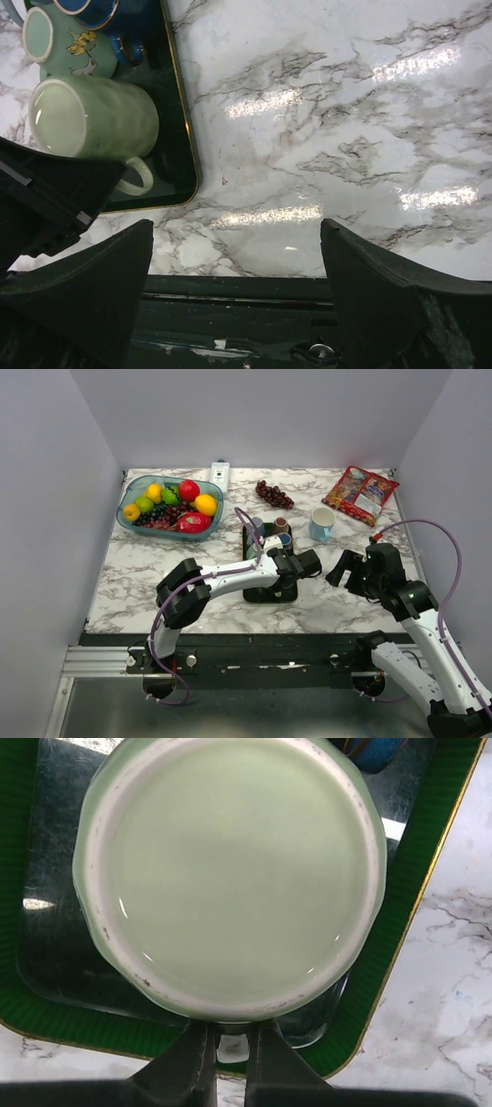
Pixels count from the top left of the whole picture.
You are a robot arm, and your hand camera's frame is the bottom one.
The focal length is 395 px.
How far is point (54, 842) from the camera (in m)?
0.172
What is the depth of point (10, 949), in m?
0.181
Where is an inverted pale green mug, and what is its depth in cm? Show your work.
Position in the image: (233, 858)
Endpoints: (72, 870), (386, 870)
Apparent size = 386 − 72 = 314 px
Physical size ≈ 7.8 cm
Distance = focal length × physical size / apparent size = 395 × 7.8 / 314 = 9.8 cm
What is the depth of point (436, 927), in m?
0.207
